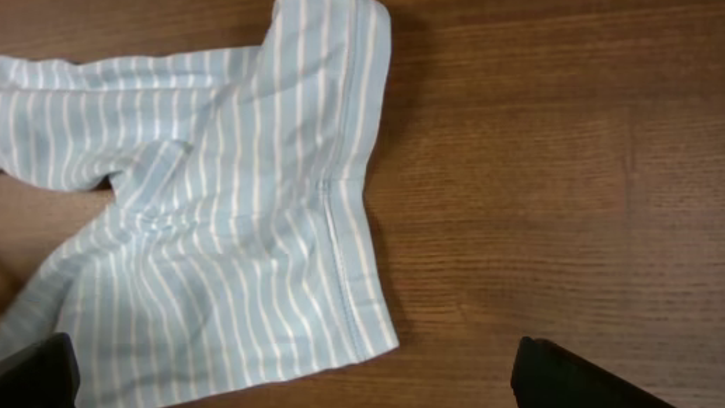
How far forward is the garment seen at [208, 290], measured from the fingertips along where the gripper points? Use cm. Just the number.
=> 12.8
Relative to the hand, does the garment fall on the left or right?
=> left
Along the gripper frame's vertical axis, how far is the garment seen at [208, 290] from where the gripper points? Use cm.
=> down by 8.0
